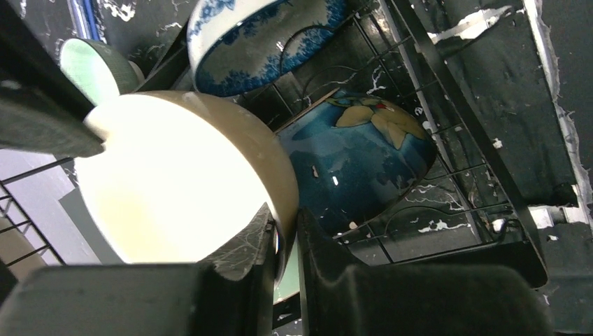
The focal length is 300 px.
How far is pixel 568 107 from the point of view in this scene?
197 millimetres

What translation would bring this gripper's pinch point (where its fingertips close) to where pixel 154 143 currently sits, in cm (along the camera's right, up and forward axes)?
(-6.8, 3.2, 0.5)

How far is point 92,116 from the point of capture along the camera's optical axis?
0.420 ft

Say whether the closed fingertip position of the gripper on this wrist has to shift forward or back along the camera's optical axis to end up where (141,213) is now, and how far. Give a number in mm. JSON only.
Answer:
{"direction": "forward", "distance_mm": 27}

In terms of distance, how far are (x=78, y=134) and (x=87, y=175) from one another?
3.4cm

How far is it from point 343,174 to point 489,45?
146 millimetres

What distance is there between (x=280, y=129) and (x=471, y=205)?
7.12 inches

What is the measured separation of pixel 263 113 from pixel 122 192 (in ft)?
0.59

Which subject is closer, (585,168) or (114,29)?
(585,168)

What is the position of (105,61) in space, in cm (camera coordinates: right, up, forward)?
(-19.9, 11.8, 32.1)

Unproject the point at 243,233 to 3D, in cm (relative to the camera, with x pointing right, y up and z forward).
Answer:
(-1.6, -2.0, 9.9)

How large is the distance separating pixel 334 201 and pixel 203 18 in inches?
4.90

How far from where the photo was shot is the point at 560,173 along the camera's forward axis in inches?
8.47

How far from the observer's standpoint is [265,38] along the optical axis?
25.3 centimetres

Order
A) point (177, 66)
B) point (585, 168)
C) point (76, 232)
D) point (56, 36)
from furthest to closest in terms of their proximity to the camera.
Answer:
1. point (76, 232)
2. point (56, 36)
3. point (177, 66)
4. point (585, 168)

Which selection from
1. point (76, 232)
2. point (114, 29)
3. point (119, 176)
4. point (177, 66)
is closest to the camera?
point (119, 176)

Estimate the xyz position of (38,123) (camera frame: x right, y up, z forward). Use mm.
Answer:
(-100, 19, 118)

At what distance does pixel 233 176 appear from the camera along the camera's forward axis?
0.542 ft

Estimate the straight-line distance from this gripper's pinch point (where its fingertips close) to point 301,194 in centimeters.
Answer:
2.6

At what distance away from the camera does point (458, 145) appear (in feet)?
0.80

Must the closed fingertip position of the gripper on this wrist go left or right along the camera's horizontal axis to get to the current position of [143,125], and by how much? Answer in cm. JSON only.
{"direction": "left", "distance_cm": 6.7}

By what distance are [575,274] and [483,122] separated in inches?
5.78

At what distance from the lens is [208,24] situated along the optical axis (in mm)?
164

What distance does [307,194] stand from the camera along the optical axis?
0.564 feet

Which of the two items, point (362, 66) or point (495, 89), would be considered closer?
point (495, 89)

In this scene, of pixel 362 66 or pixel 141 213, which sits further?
pixel 362 66

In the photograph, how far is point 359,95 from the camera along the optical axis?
19.3cm
